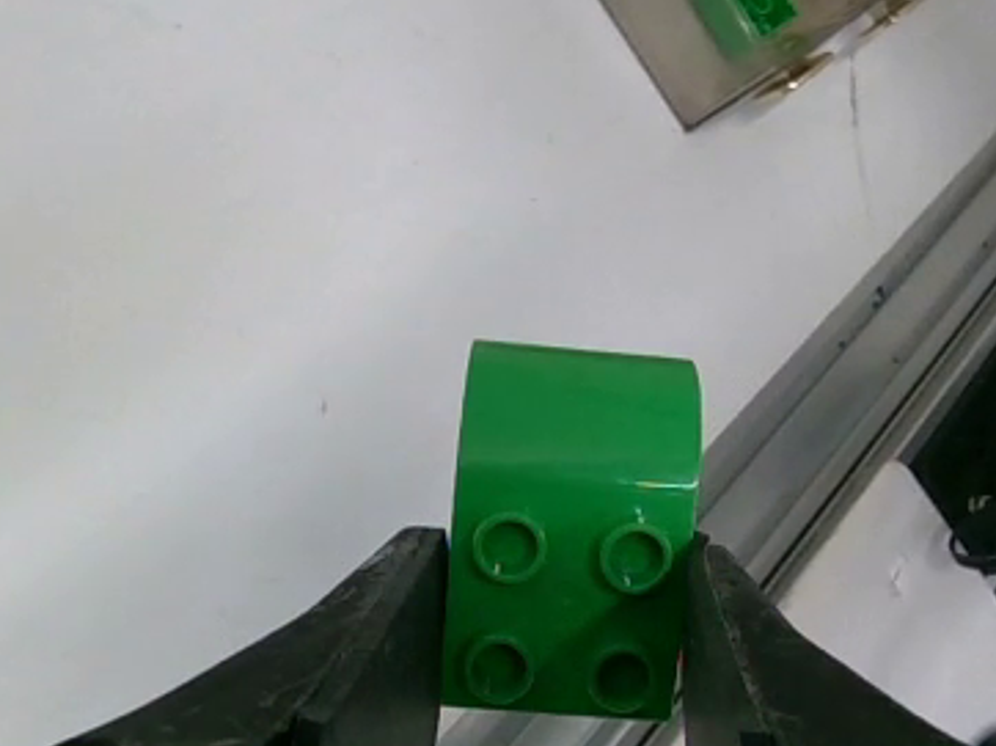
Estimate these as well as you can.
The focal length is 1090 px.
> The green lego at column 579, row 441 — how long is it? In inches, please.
approximately 1.9 in
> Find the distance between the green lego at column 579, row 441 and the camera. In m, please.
approximately 0.140 m
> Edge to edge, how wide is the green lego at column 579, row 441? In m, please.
approximately 0.030 m
